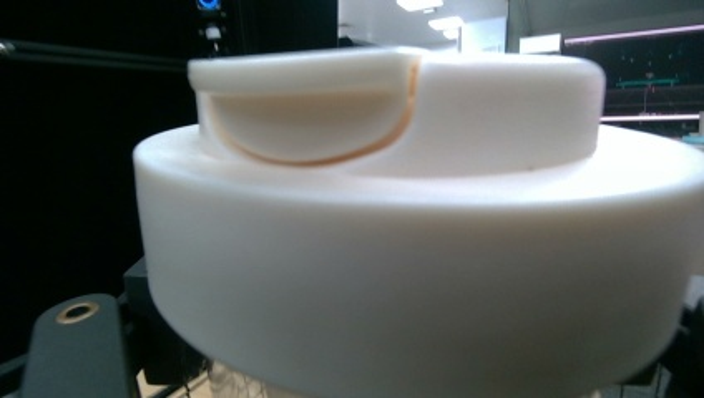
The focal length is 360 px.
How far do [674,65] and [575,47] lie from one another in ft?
1.146

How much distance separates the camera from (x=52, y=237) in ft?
2.826

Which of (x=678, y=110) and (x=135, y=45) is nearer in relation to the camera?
(x=135, y=45)

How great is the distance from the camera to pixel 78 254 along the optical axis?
2.999 feet

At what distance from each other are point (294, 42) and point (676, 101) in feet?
4.827

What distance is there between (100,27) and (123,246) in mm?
572

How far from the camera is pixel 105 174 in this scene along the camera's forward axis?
949 millimetres

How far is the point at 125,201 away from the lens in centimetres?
100.4

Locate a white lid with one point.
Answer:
[399,249]

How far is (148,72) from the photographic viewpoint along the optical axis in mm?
1003

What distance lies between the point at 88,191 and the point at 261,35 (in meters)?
0.752

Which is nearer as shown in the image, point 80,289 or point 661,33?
point 80,289

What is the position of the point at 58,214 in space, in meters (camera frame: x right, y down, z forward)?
(-0.708, 0.039, 0.867)

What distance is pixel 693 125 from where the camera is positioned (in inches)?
53.71

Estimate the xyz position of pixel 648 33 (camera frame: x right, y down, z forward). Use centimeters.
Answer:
(115.7, -64.2, 139.6)

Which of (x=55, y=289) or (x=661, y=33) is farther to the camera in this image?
(x=661, y=33)

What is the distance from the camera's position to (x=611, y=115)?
4.882 ft

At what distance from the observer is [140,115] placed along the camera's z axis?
101.6cm
